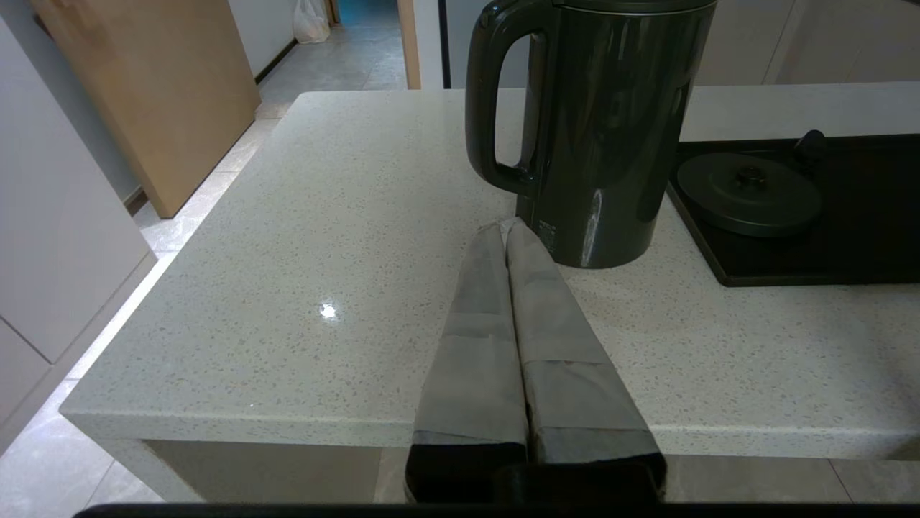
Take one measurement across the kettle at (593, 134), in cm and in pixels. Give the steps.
Real size ≈ 17.3 cm
Endpoints: (465, 134), (679, 134)
Size in the image = 679 - 465 = 214 px
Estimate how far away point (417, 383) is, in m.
0.358
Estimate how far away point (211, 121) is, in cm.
202.1
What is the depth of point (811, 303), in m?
0.402
